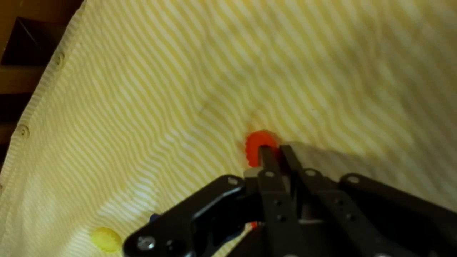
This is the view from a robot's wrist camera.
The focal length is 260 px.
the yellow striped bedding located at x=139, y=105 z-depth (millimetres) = 223
